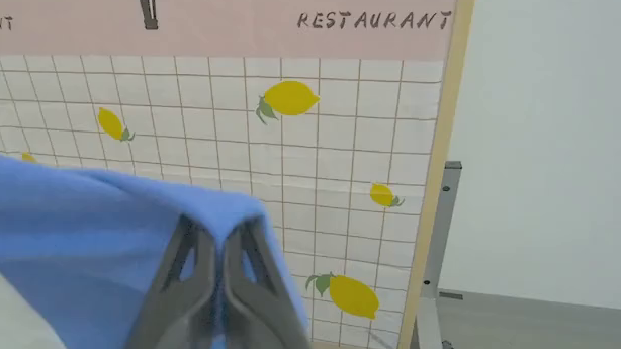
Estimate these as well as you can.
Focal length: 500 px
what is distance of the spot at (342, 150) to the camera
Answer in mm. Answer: 719 mm, roughly.
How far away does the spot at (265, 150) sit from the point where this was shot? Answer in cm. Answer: That's 73.5 cm.
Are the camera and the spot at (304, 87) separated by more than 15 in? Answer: Yes
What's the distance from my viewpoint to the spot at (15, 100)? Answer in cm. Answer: About 74.3 cm from the camera.
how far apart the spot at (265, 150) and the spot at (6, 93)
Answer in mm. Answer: Best guess: 438 mm.
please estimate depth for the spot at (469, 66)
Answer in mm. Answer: Around 829 mm.
